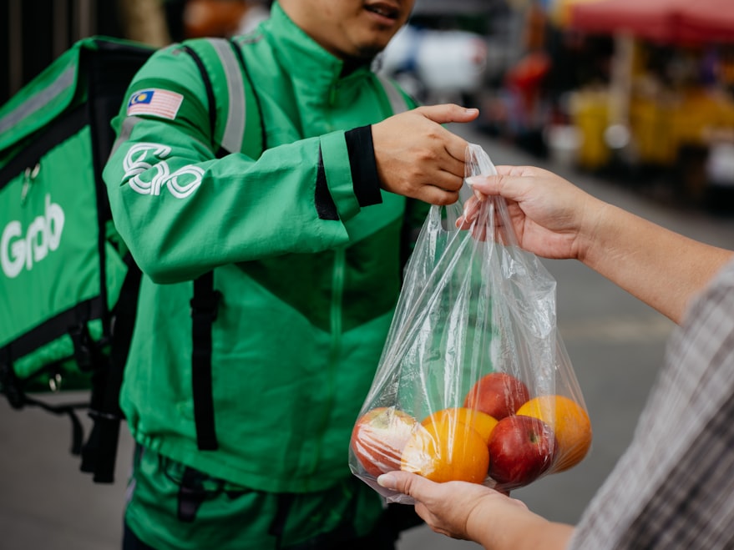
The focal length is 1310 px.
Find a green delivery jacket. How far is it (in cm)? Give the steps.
Pixel: (258, 260)
Endpoints: (268, 491), (275, 3)
Size in the image = sqrt((275 - 268)^2 + (491 - 3)^2) = 488 px
Real size ≈ 53.9 cm
Depth = focal length * real size / size in the image = 1310 * 53.9 / 488 = 144.7 cm
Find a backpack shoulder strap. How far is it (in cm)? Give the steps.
Pixel: (230, 138)
Endpoints: (200, 449), (230, 42)
Size in the image = sqrt((230 - 200)^2 + (449 - 42)^2) = 408 px
Real size ≈ 44.5 cm
Depth = focal length * real size / size in the image = 1310 * 44.5 / 408 = 142.9 cm
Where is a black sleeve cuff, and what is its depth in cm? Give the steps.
Pixel: (363, 165)
Endpoints: (357, 127), (370, 204)
Size in the image = sqrt((370 - 357)^2 + (204 - 127)^2) = 78 px
Real size ≈ 7.7 cm
Depth = focal length * real size / size in the image = 1310 * 7.7 / 78 = 129.3 cm
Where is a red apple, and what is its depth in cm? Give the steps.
Pixel: (520, 450)
Endpoints: (499, 484), (539, 419)
Size in the image = sqrt((539 - 499)^2 + (484 - 419)^2) = 76 px
Real size ≈ 7.5 cm
Depth = focal length * real size / size in the image = 1310 * 7.5 / 76 = 129.3 cm
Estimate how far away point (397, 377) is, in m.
1.362
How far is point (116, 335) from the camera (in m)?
1.536
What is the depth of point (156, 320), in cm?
145.4
